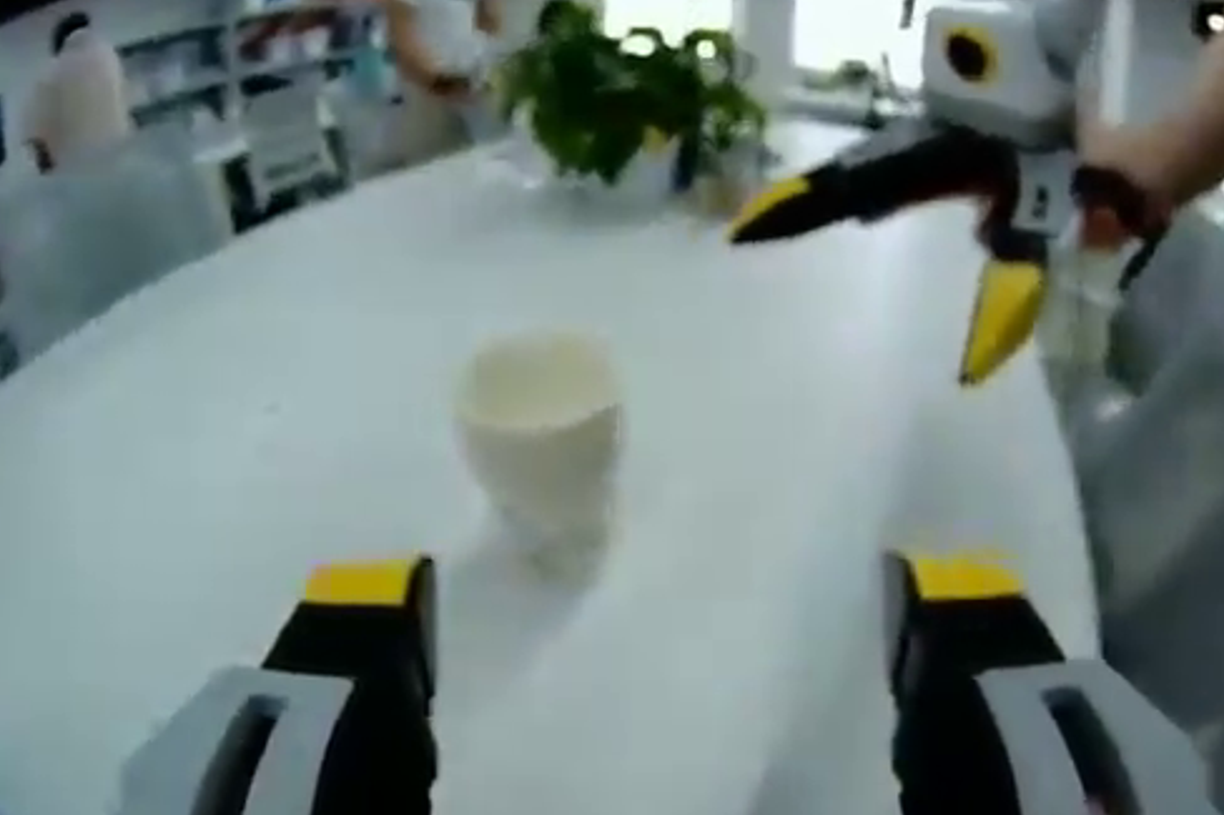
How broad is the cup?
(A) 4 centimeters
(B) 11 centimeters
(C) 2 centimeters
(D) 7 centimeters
(D)
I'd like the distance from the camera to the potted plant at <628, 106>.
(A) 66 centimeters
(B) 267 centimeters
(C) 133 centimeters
(A)
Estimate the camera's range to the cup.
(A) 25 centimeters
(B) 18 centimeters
(A)
